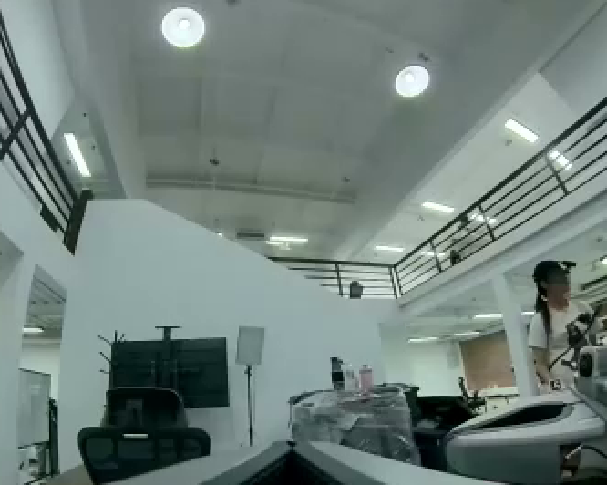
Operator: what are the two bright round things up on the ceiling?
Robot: ceiling lights
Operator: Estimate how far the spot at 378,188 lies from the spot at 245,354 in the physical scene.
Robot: 5.70 m
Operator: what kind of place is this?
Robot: a high-ceilinged indoor workspace
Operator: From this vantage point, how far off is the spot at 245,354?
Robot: 2.46 m
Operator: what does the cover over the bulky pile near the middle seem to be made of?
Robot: it looks like clear plastic wrap.
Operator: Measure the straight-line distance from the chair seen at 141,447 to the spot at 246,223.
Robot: 7.72 m
